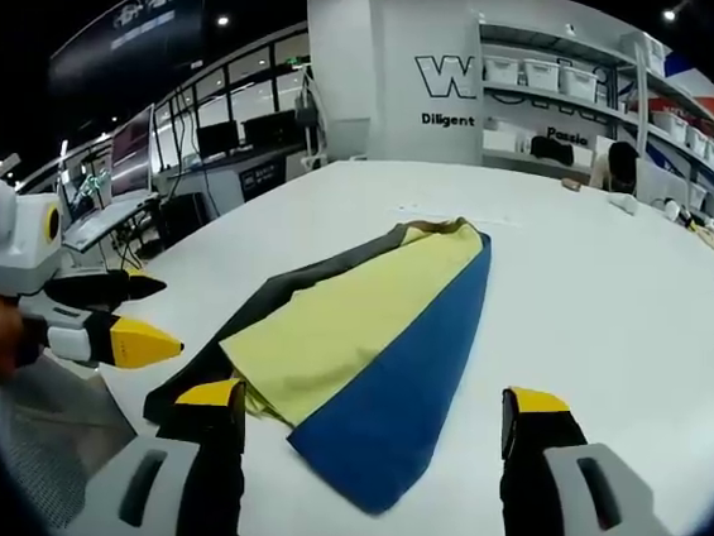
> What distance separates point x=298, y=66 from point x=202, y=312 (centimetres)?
373cm
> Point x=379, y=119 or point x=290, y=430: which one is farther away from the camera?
That would be point x=379, y=119.
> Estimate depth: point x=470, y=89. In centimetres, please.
Looks like 195cm.
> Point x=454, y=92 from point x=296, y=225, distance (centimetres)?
They're about 241cm apart.
